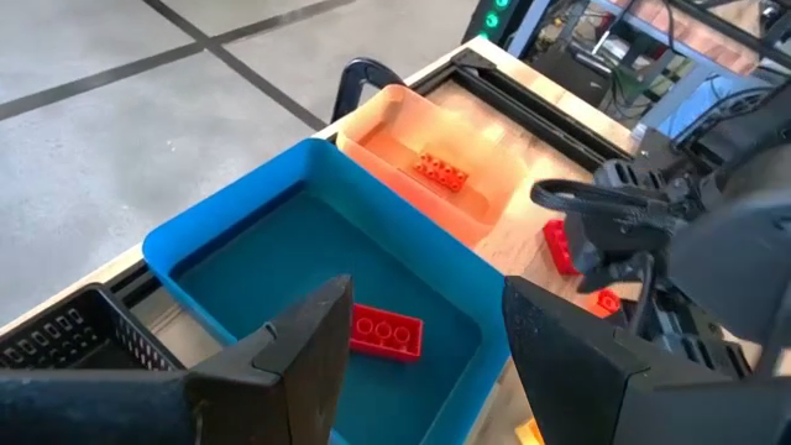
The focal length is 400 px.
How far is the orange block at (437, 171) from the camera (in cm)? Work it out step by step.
True span ~ 6.3 cm
Opposite edges: (418, 160), (463, 185)
Apparent span = sqrt((463 - 418)**2 + (185 - 160)**2) = 51 px
Distance = focal length * true span / apparent span = 400 * 6.3 / 51 = 49.4 cm
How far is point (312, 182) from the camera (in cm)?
42.0
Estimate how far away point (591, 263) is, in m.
0.251
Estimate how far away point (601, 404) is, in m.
0.063
